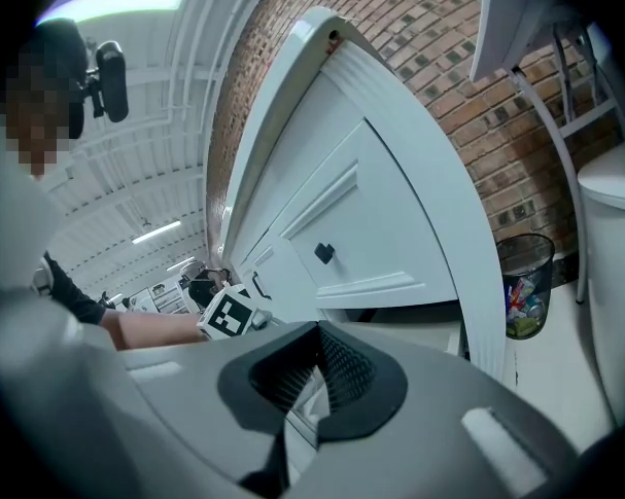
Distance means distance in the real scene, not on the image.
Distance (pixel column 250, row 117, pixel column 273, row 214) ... 18.8 cm
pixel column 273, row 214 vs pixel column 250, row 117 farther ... pixel column 273, row 214
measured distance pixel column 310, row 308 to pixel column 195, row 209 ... 446.0 cm
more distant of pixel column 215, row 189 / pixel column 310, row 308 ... pixel column 215, row 189
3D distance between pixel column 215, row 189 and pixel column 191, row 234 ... 292.0 cm
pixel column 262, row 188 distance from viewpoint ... 31.6 cm
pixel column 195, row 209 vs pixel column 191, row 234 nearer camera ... pixel column 195, row 209
